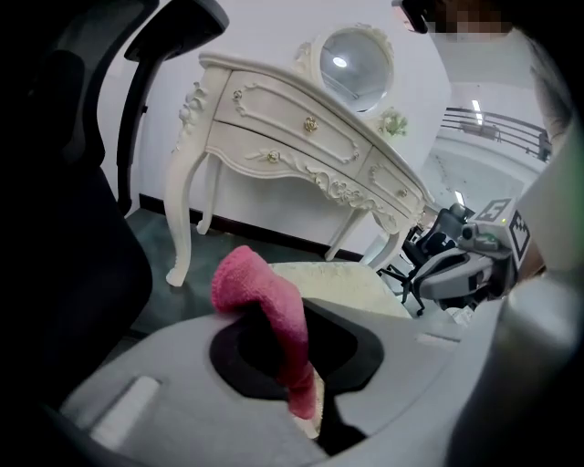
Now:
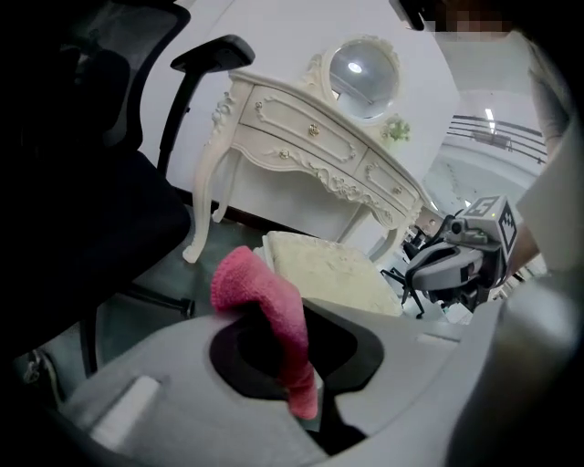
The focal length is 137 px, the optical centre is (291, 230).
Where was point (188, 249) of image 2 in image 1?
[171, 272]
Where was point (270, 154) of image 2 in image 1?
[256, 158]
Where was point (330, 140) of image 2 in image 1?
[330, 137]
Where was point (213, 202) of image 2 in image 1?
[196, 214]
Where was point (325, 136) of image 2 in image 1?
[323, 132]
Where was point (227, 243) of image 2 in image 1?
[215, 258]
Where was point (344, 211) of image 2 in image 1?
[340, 213]
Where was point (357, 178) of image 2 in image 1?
[360, 181]
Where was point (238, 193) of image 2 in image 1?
[223, 201]
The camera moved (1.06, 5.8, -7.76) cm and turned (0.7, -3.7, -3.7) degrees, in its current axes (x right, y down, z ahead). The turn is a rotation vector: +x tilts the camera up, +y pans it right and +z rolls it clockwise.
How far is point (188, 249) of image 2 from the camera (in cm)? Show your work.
Match in image 1: (171, 272)
Lens distortion: too large to triangulate
Estimated depth ≈ 53.8 cm
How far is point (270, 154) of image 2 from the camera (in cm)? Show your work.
Match in image 1: (256, 158)
Lens distortion: too large to triangulate
Estimated depth ≈ 36.9 cm
